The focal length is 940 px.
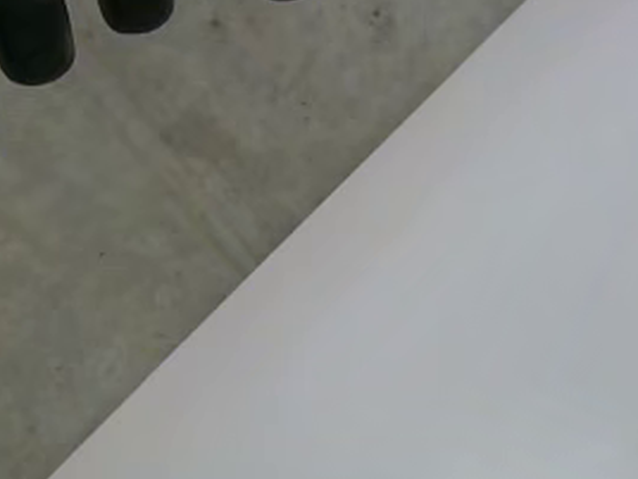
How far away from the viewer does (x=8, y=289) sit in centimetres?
64.5

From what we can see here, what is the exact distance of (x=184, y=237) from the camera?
701 millimetres

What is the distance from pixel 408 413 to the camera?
39.1 cm

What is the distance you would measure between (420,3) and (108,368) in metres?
0.386

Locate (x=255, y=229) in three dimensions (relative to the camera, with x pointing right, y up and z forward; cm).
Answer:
(-4.9, 0.6, 72.5)

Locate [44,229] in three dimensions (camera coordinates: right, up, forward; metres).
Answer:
(-0.192, 0.006, 0.657)

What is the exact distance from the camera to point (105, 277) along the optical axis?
67.5 centimetres

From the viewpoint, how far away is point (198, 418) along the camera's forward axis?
1.794ft

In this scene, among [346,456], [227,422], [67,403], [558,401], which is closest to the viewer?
[558,401]

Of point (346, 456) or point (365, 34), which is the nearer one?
point (346, 456)

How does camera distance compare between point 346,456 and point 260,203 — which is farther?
point 260,203

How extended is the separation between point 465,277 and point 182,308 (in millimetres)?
298

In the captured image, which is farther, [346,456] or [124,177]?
[124,177]

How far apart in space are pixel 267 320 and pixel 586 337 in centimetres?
28.7

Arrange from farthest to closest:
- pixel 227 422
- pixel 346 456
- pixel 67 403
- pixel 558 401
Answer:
1. pixel 67 403
2. pixel 227 422
3. pixel 346 456
4. pixel 558 401

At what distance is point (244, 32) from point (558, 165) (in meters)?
0.313

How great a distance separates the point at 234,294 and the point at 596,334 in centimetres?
39.5

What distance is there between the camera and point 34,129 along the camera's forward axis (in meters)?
0.655

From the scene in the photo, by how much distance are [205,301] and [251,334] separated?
0.113 metres

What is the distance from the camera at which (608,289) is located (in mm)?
368

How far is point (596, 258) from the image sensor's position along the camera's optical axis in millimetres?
393

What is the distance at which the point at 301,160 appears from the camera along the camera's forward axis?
0.743m

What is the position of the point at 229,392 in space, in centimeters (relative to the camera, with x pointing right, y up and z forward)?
(-5.3, -9.0, 54.6)
